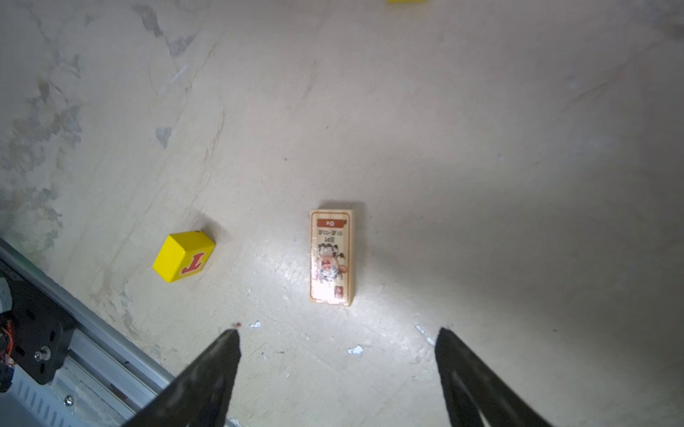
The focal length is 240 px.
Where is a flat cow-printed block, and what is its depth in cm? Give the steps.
Pixel: (331, 257)
Opposite edges: (331, 303), (332, 209)
Apparent span = √((332 - 331)² + (303 - 209)²) = 94 px
Actual span ≈ 5.9 cm
Distance = focal length · actual span / apparent span = 240 · 5.9 / 94 = 15.1 cm
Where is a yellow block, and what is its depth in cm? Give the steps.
Pixel: (184, 257)
Opposite edges: (163, 244), (202, 267)
Apparent span = √((202 - 163)² + (267 - 244)²) = 45 px
Actual span ≈ 3.3 cm
Distance = focal length · actual span / apparent span = 240 · 3.3 / 45 = 17.6 cm
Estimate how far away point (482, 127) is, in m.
0.150
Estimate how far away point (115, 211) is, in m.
0.222
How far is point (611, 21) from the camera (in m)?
0.134
